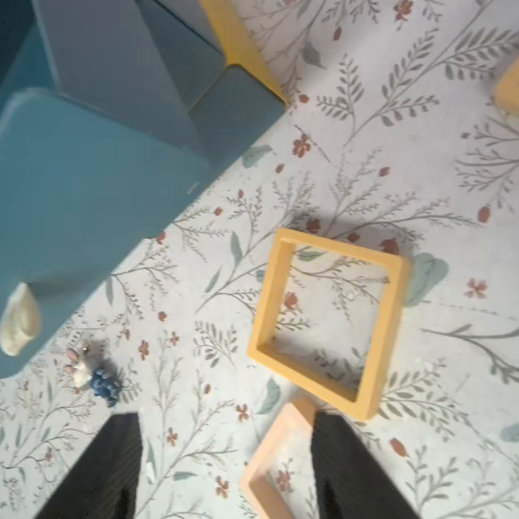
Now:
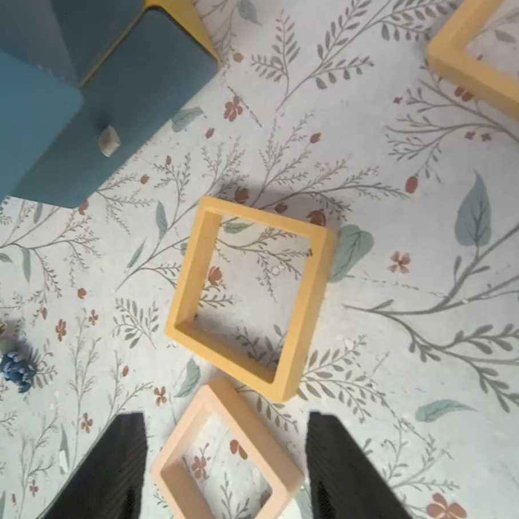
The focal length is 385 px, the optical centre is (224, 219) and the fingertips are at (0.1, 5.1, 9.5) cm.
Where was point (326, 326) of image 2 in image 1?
[405, 348]
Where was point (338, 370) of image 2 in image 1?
[418, 390]
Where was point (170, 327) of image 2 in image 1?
[252, 348]
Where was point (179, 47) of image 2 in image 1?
[253, 96]
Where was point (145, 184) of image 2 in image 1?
[219, 216]
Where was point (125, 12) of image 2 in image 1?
[209, 73]
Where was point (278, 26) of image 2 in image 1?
[342, 69]
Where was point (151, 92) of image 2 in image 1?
[226, 137]
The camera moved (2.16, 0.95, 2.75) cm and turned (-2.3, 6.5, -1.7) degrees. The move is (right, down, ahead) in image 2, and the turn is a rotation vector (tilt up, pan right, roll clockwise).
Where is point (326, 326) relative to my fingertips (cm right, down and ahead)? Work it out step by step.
In image 1: (405, 348)
Lens distortion: small
With the camera's turn undone = (405, 348) rotated by (2.3, -6.5, 1.7) degrees = (349, 330)
Disparity in x = 349 - 326 = 23 px
Pixels from centre = 349 - 224 = 125 px
Depth = (focal length * move right - pixels from centre * move ahead) / disparity = (385 * 2.16 - 125 * 2.75) / 23 = (831.6 - 343.75) / 23 = 487.85 / 23 = 21.2 cm
Right of the camera: about 5.7 cm
Down from the camera: about 5.5 cm
From the fingertips = (right, down, depth) - fingertips = (5.7, 5.5, 21.2) - (0.1, 5.1, 9.5) = (5.6, 0.4, 11.7) cm
Would closing now pinch that exact spot? no
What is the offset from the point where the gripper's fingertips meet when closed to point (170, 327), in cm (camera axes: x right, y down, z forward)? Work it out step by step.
In image 1: (252, 348)
Lens distortion: small
With the camera's turn undone = (252, 348) rotated by (2.3, -6.5, 1.7) degrees = (205, 331)
Disparity in x = 205 - 170 = 35 px
Pixels from centre = 205 - 224 = -19 px
Depth = (focal length * move right - pixels from centre * move ahead) / disparity = (385 * 2.16 - (-19) * 2.75) / 35 = (831.6 - (-52.25)) / 35 = 883.85 / 35 = 25.3 cm
Right of the camera: about -3.5 cm
Down from the camera: about 6.6 cm
From the fingertips = (right, down, depth) - fingertips = (-3.5, 6.6, 25.3) - (0.1, 5.1, 9.5) = (-3.6, 1.5, 15.8) cm
Would closing now pinch that exact spot? no
